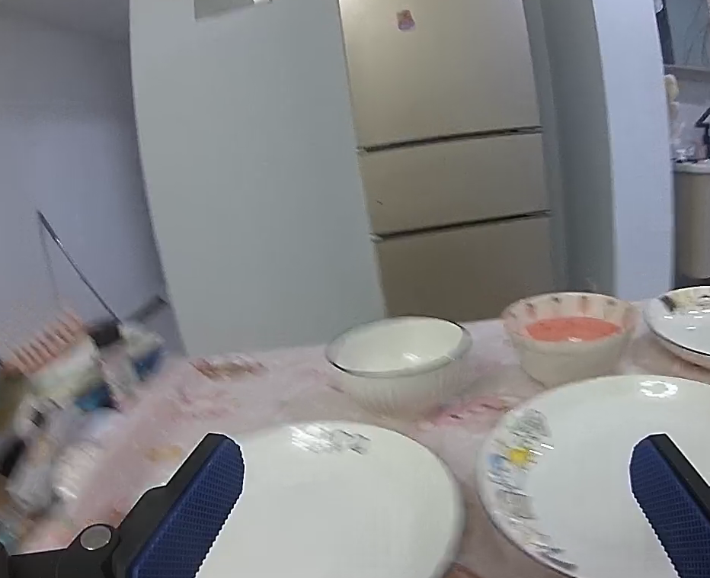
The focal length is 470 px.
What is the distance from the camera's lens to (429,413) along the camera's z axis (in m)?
0.38

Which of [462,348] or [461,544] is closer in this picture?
[461,544]

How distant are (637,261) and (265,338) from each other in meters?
1.50

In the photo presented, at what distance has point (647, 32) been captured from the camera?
1.13 meters

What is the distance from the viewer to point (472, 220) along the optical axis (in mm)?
1287

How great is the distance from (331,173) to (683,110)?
1.54 metres

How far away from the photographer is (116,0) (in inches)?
100.80

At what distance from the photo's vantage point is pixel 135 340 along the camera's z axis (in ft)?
1.89

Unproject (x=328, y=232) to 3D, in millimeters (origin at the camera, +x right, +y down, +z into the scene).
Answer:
(-106, -220, 1843)

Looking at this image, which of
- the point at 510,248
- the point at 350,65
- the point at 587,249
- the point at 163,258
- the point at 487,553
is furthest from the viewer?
the point at 163,258

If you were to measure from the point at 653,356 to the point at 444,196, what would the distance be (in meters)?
0.95

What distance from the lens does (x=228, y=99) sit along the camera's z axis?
1708 millimetres

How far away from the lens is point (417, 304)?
4.479 ft

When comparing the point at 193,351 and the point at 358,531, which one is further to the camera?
the point at 193,351

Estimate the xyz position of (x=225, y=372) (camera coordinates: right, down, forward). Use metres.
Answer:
(-0.157, 0.097, 0.540)

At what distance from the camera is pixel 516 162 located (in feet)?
4.04

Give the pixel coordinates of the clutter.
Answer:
(4,397)

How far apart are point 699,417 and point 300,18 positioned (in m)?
1.83
